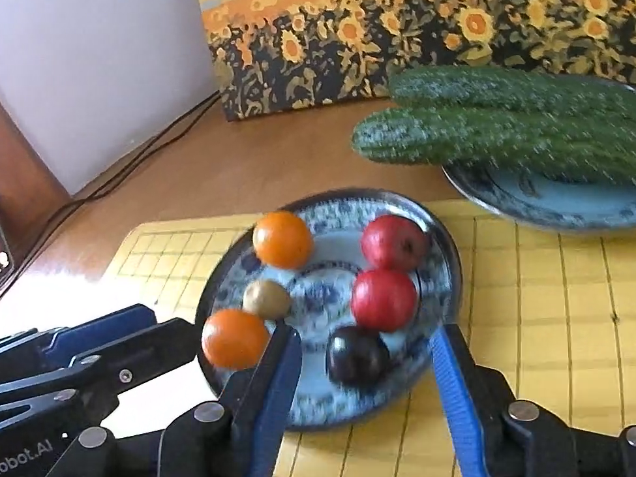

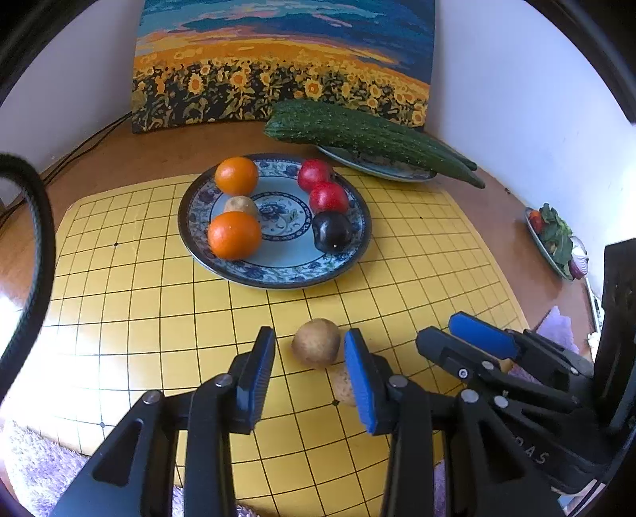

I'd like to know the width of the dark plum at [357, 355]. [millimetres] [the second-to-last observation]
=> 27
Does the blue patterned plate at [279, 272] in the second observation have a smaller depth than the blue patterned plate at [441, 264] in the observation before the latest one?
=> Yes.
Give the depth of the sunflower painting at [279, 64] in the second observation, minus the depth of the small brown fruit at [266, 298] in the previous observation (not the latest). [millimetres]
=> 54
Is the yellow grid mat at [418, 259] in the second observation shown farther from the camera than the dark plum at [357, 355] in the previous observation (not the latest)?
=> Yes.
